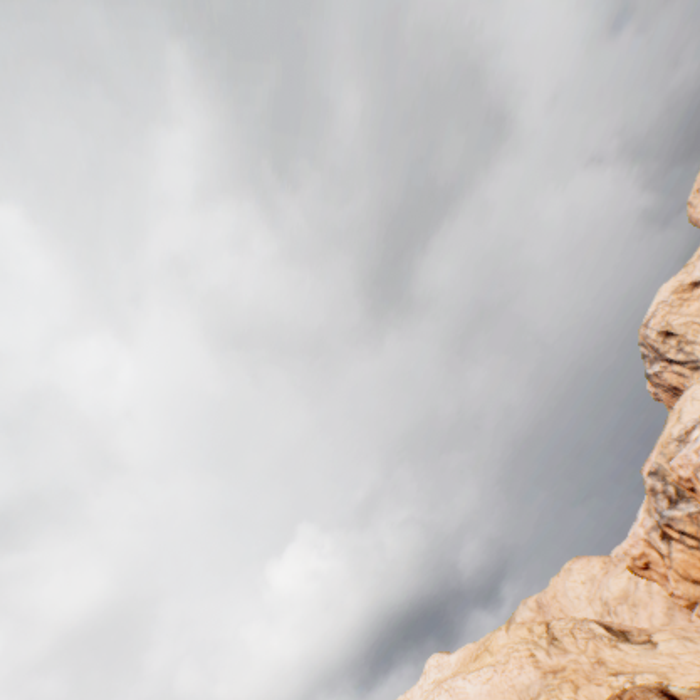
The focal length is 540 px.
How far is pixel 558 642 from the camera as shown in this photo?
3040cm

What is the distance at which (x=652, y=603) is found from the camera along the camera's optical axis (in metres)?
59.2

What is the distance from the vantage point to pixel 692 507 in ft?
172

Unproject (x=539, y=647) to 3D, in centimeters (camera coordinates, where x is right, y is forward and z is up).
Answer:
(1057, 3042, -1719)

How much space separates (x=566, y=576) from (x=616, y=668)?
50475 millimetres

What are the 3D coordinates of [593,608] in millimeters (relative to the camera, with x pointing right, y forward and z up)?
(29278, 67172, -32457)

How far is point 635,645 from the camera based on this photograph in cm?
2977

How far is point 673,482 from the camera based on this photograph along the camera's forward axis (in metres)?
54.8

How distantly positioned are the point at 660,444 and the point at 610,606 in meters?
21.4

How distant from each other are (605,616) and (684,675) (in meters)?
42.5

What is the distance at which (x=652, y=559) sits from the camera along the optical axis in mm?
58608

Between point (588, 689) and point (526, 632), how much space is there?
4.14m

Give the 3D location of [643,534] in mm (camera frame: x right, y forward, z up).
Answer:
(29689, 58198, -19778)

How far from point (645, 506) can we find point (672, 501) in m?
5.84

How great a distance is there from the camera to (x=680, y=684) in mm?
26633

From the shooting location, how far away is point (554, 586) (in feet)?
257

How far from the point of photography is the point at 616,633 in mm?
30774

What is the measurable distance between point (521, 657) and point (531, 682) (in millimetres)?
1352
